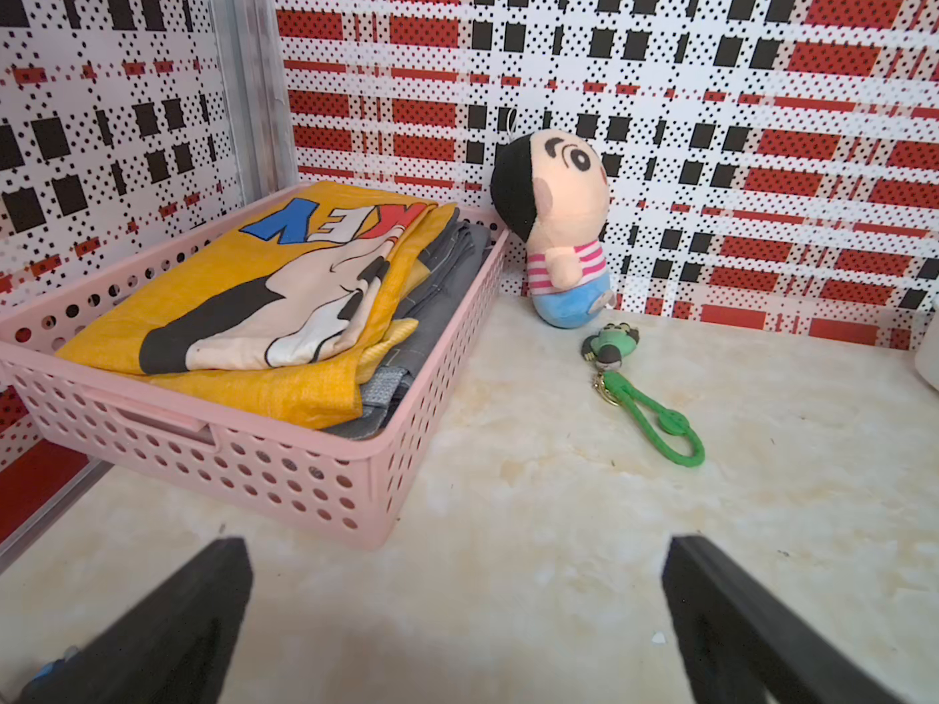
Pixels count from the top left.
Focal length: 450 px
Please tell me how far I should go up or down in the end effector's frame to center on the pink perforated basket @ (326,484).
82 mm down
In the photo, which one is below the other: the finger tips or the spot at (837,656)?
the spot at (837,656)
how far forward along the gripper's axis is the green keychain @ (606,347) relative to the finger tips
270 mm
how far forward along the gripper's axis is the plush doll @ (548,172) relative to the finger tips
313 mm
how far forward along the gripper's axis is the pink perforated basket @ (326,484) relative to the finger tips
95 mm
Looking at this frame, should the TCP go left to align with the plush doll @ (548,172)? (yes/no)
no
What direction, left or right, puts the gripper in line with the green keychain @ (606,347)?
right
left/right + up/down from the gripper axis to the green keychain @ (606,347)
131 mm right, 119 mm down
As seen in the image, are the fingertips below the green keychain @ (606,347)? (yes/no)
yes
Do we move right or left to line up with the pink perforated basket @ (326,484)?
left
